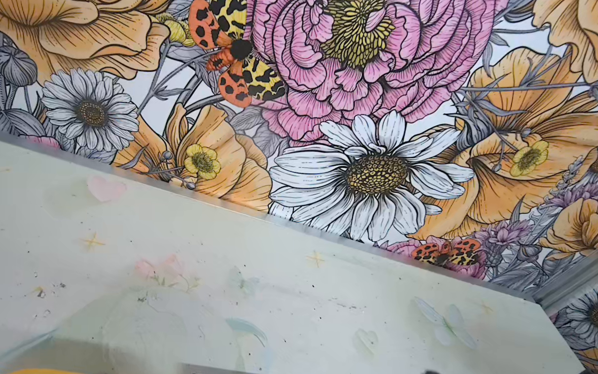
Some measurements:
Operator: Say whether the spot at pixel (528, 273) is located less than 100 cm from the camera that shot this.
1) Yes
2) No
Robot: 1)
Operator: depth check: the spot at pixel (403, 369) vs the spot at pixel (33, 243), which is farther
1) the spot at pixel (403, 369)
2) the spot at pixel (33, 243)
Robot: 1)
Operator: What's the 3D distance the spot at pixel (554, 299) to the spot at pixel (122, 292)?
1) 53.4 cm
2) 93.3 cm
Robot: 2)
